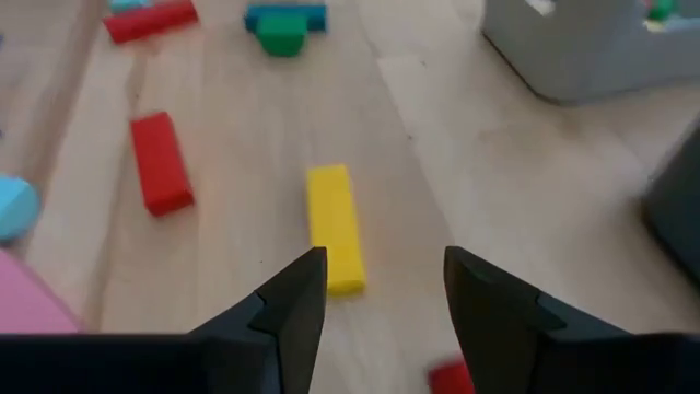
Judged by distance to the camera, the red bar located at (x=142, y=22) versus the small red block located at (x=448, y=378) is farther.
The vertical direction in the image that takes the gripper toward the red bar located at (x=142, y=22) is up.
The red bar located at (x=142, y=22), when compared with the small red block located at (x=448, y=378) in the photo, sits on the left.
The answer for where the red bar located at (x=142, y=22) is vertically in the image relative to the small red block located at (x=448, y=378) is up.
